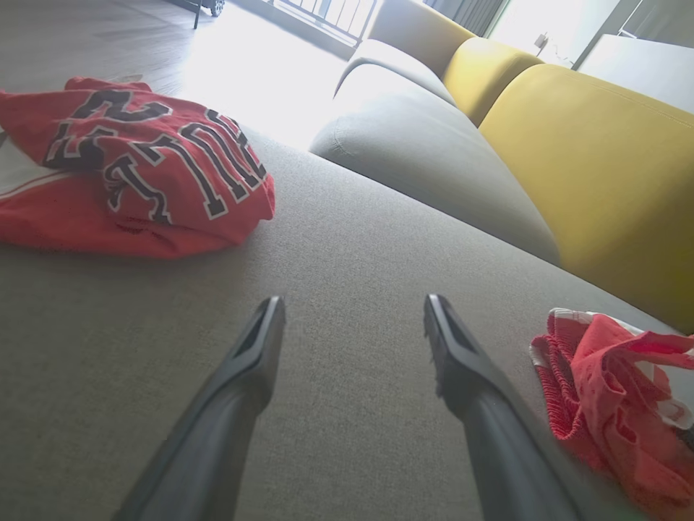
### how far apart the yellow backrest at x=612, y=167 and point x=244, y=423
[A] 35.5 inches
[B] 51.8 inches
[C] 24.3 inches
[A] 35.5 inches

### Need depth of the yellow backrest at x=612, y=167 from the camera.
[A] 28.5 inches
[B] 20.3 inches
[A] 28.5 inches

### At what distance from the camera does point x=244, y=423 appear?
[A] 1.9 inches
[B] 4.6 inches
[C] 7.2 inches
[D] 3.0 inches
[D] 3.0 inches

### Compared with point x=121, y=179, is point x=350, y=41 farther from the camera?
[A] No
[B] Yes
[B] Yes

### From this vantage point, how far off is point x=110, y=367?
[A] 10.8 inches
[B] 4.2 inches
[C] 6.7 inches
[C] 6.7 inches

### how far apart point x=110, y=367 and point x=350, y=41
[A] 60.4 inches
[B] 119.7 inches
[B] 119.7 inches

